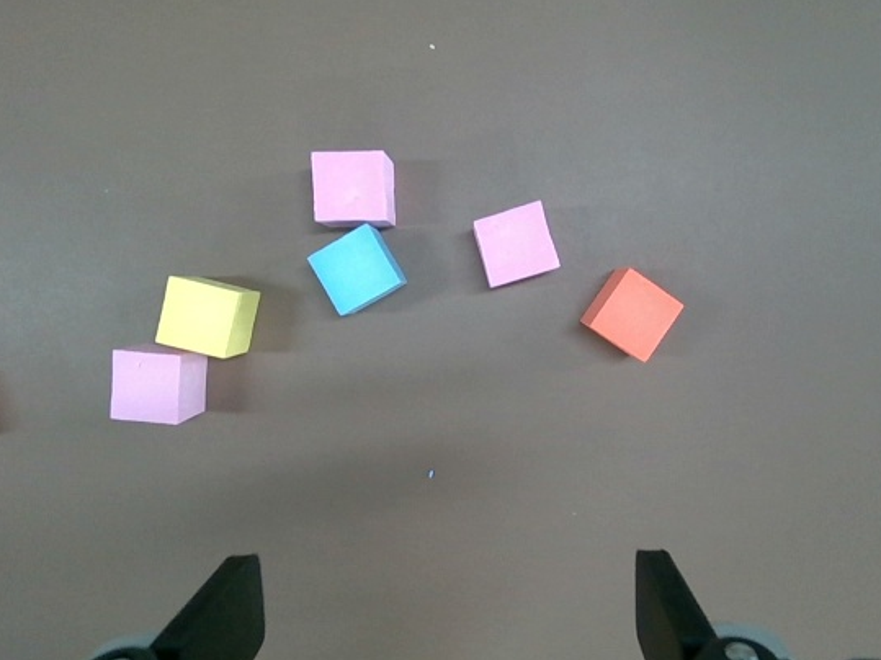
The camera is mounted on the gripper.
**Question:** To push the pink block seen at (514, 239) toward the pink cube seen at (350, 178), should I put my hand on the right or left side of the pink block seen at (514, 239), as seen from the camera?
[A] right [B] left
**Answer:** [A] right

**Question:** If the arm picks up objects in order from the right of the image to the left, which does it grab first, the pink block seen at (514, 239) or the light blue block seen at (358, 272)?
[A] the pink block [B] the light blue block
**Answer:** [A] the pink block

